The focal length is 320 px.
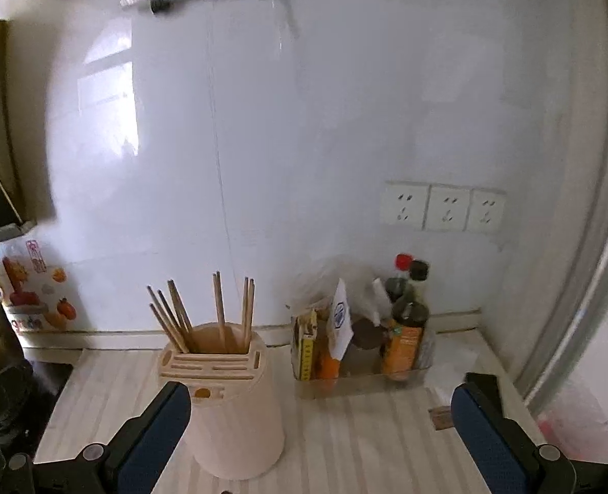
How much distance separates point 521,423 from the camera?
1.351 ft

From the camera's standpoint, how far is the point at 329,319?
1.703 feet

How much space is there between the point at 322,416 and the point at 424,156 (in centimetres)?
47.9

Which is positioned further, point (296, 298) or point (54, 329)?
point (54, 329)

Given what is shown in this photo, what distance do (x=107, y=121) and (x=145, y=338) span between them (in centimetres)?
46.1

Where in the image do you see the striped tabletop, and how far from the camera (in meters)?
(374, 458), 0.400 meters

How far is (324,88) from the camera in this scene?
0.444 m

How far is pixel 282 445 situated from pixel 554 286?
1.860 ft

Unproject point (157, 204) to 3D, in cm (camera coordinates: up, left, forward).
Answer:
(8.1, 25.3, 50.7)

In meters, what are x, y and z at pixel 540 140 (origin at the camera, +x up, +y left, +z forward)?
(0.235, -0.458, 0.471)

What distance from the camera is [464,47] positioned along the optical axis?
0.406 meters

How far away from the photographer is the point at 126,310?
601 mm

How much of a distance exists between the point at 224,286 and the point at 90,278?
303 millimetres

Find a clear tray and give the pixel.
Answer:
[364,384]

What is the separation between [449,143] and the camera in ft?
1.596

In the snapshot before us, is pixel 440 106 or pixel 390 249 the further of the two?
pixel 390 249

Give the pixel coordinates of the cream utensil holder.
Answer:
(233, 407)

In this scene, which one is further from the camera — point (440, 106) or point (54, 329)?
point (54, 329)

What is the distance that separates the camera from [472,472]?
34.8 cm

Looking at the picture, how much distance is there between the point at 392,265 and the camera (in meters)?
0.587
